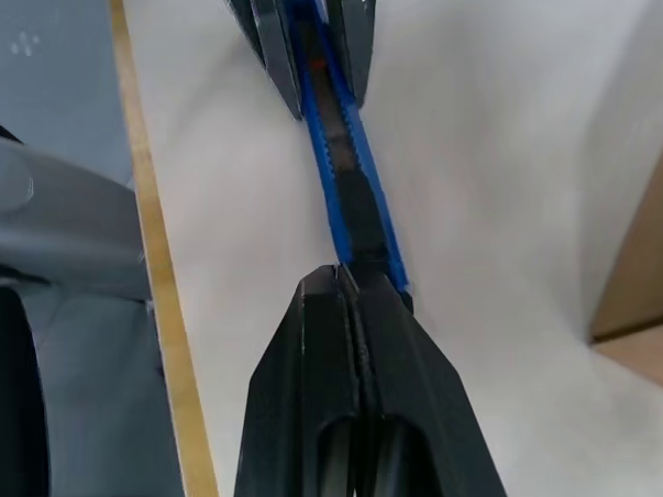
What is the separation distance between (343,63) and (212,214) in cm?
6.0

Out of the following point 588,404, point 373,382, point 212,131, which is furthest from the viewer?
point 212,131

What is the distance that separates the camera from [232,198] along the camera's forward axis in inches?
5.32

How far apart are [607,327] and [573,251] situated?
23 millimetres

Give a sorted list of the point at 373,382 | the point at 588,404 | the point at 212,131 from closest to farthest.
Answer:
the point at 373,382 → the point at 588,404 → the point at 212,131

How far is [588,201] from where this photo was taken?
0.122 metres

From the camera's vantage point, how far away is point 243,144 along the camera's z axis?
142mm

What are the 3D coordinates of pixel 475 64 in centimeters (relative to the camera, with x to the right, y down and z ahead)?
(4.8, -6.1, 14.4)

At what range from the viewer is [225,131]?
0.145 metres

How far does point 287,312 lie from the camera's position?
7.4cm

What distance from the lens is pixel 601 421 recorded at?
0.104 meters

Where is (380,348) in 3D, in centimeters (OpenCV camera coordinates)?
(0.7, 1.5, 6.4)

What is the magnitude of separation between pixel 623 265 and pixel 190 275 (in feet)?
0.376

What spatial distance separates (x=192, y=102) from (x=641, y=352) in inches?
5.82

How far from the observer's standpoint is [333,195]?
11.2 centimetres

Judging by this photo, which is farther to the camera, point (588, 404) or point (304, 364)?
point (588, 404)

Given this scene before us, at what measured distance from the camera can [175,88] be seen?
0.153m

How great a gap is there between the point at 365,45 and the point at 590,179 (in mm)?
74

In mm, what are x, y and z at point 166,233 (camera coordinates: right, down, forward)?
(-50, -5, 130)

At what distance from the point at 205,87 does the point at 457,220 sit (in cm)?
9.9

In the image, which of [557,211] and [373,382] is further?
[557,211]

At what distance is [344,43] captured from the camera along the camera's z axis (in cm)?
12.1

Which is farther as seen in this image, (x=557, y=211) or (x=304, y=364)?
(x=557, y=211)
